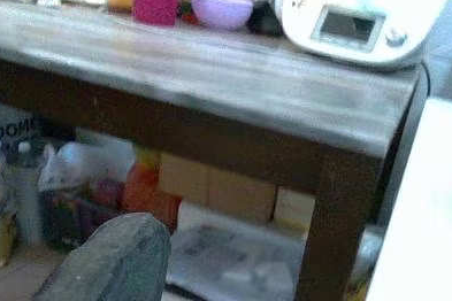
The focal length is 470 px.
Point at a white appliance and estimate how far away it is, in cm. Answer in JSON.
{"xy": [374, 25], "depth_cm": 81.3}
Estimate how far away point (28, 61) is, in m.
0.56
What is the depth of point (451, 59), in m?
1.04
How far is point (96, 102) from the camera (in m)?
0.58
